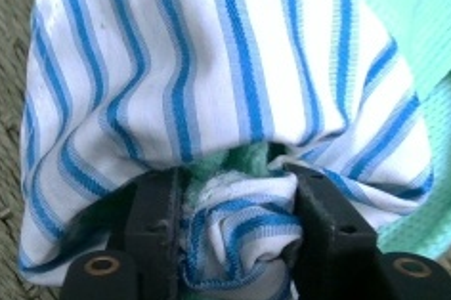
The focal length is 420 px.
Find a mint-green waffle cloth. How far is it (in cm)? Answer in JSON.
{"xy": [438, 0], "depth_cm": 13.3}
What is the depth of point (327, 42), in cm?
10.5
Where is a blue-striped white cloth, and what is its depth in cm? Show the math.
Position in the image: (213, 48)
Edge pixels: (29, 69), (424, 196)
Size in the image = √((424 − 29)² + (196 − 69)²) = 415 px
Real size ≈ 10.0 cm
Depth = focal length × real size ÷ size in the image = 420 × 10.0 ÷ 415 = 10.1 cm
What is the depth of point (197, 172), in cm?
9.8
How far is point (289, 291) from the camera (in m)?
0.09
